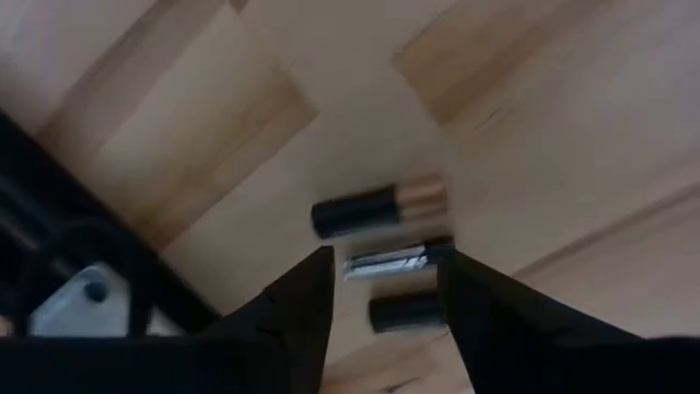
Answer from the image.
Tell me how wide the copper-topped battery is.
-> 1.2 centimeters.
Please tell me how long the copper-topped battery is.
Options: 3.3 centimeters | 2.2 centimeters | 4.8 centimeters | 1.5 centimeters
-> 4.8 centimeters
